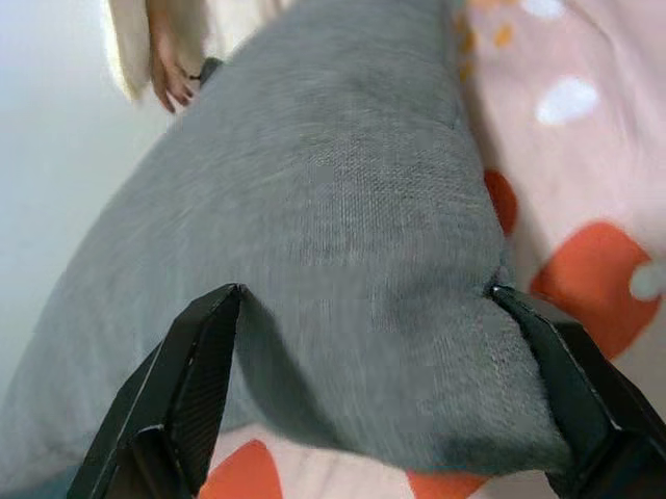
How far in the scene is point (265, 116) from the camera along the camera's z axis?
5.36 inches

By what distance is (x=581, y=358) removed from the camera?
0.077 m

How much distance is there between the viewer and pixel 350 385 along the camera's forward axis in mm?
98

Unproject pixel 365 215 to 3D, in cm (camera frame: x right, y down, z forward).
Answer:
(0.8, -0.7, 10.1)

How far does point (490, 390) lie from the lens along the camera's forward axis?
0.082m

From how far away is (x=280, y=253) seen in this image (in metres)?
0.108

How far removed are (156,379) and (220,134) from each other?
9.3 cm

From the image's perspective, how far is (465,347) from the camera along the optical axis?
0.090 meters

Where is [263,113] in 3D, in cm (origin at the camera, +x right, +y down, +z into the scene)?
(-2.3, -4.3, 13.8)

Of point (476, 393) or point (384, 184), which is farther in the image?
point (384, 184)

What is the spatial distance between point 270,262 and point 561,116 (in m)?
0.132

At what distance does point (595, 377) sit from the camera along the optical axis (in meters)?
0.074

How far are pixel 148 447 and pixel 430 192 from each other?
80mm

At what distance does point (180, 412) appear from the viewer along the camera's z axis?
0.240 ft

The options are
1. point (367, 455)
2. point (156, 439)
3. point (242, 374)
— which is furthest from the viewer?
point (242, 374)

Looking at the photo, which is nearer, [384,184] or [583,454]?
[583,454]

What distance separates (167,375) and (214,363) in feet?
0.047

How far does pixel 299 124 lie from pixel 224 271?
0.159 feet

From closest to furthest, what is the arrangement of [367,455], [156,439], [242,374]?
[156,439] < [367,455] < [242,374]

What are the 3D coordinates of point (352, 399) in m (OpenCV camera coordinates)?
(0.004, 0.036, 0.096)

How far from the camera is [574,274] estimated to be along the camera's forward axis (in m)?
0.136

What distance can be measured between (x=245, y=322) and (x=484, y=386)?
0.207ft

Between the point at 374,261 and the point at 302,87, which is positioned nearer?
the point at 374,261
